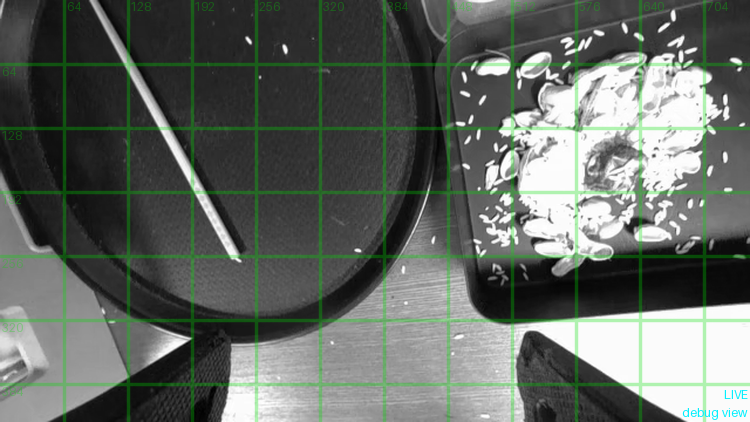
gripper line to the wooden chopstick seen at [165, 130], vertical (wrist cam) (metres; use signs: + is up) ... 0.003
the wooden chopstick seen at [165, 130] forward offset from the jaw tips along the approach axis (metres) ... 0.230
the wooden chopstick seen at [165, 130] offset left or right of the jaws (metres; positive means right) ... -0.167
